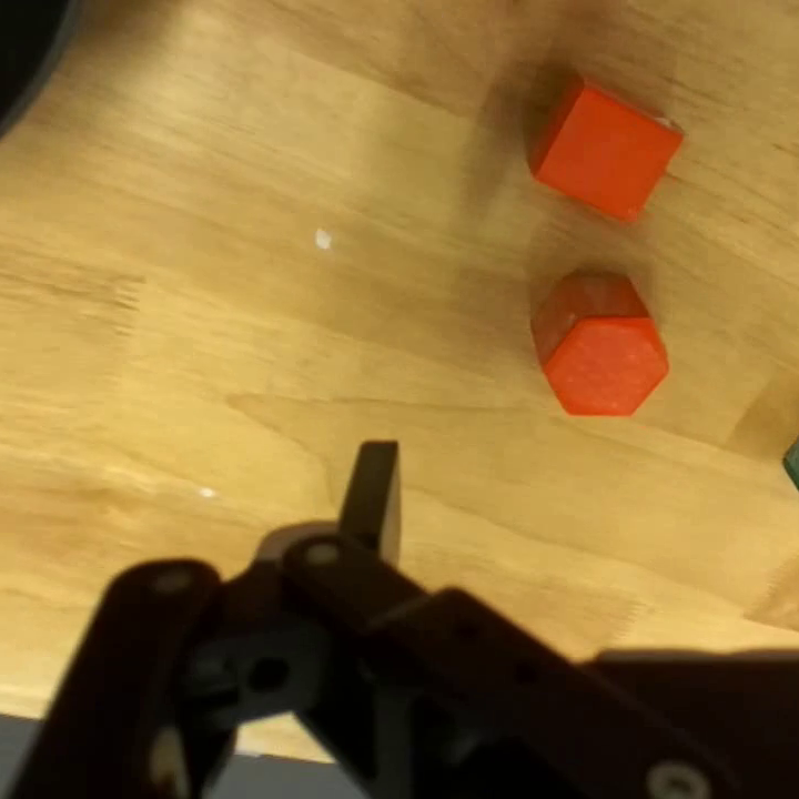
Operator: Tell me how wide the four-sided red block at column 612, row 152 is. I need it in millimetres.
Robot: 34 mm.
Operator: What's the length of the vector from the four-sided red block at column 612, row 152 to the red hexagonal block at column 604, row 356? I need it in millimetres.
Robot: 57 mm.
Operator: Let me know the depth of the four-sided red block at column 612, row 152. I need it in millimetres.
Robot: 217 mm.
